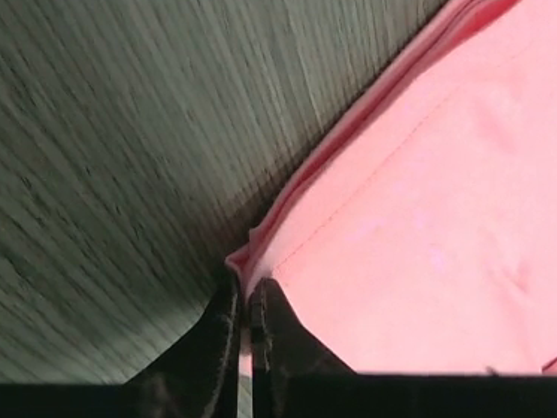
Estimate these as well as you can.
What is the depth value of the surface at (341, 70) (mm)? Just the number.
138
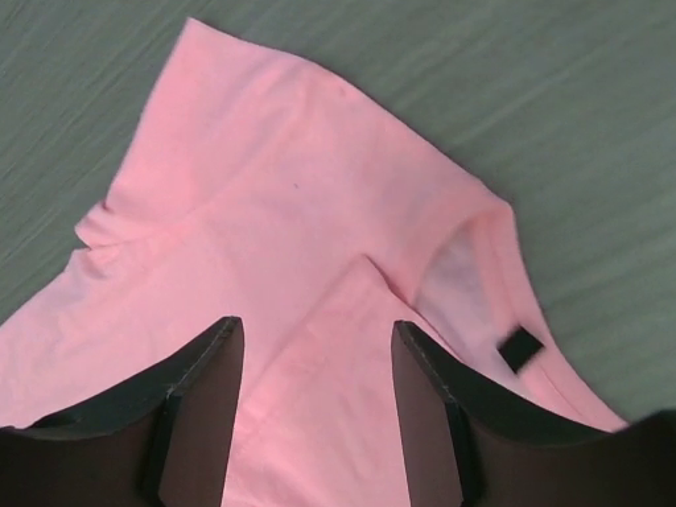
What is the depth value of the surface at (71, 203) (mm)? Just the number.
383
